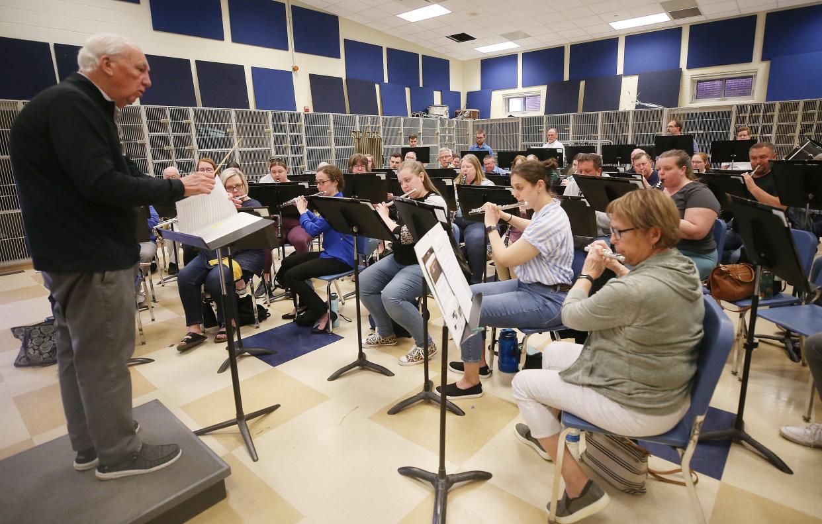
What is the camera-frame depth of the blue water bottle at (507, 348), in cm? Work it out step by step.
Edge pixels: (509, 328), (508, 373)
Actual span across the view ~ 31.1 cm
Apparent span = sqrt((509 - 508)**2 + (373 - 328)**2) = 45 px
Focal length ~ 440 px
Distance = focal length * actual span / apparent span = 440 * 31.1 / 45 = 304.1 cm
